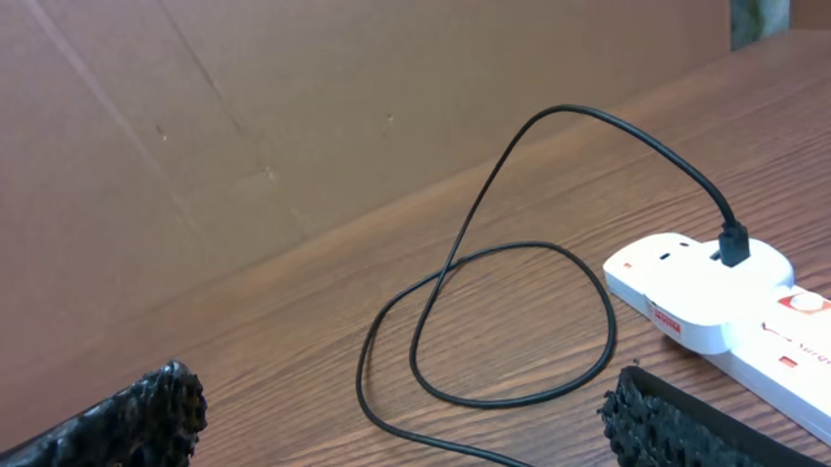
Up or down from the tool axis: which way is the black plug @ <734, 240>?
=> down
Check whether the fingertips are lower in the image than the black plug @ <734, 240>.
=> yes
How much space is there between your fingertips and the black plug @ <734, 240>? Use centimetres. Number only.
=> 21.9
